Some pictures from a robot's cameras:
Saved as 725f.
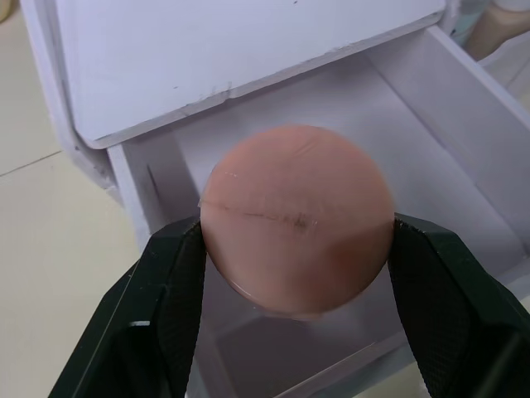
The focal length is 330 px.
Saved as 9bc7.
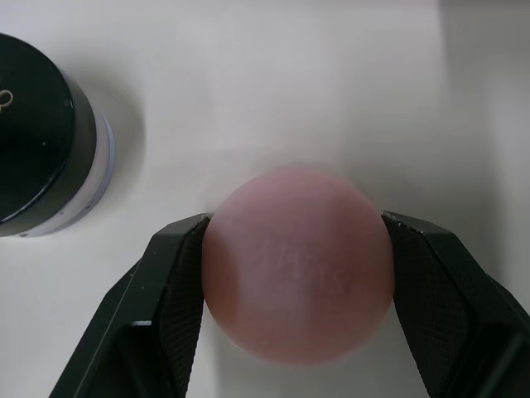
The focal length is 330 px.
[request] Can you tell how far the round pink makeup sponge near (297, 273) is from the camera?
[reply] Looks like 7.5 centimeters.
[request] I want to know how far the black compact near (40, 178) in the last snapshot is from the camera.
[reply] About 7.8 centimeters from the camera.
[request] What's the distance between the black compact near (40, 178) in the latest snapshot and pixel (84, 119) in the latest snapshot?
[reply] Approximately 2.0 centimeters.
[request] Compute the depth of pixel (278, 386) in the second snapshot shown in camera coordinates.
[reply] Pixel (278, 386) in the second snapshot shown sits about 8.0 centimeters away.
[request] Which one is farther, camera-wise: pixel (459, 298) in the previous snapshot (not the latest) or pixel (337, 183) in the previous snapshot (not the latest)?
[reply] Pixel (337, 183) in the previous snapshot (not the latest) is the farther one.
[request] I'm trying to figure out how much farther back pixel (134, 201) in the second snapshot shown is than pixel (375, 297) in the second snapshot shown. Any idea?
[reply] It's 2.7 centimeters farther away.
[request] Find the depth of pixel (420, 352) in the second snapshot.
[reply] 7.0 centimeters or so.
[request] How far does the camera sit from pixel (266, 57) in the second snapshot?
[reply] Looks like 11.5 centimeters.
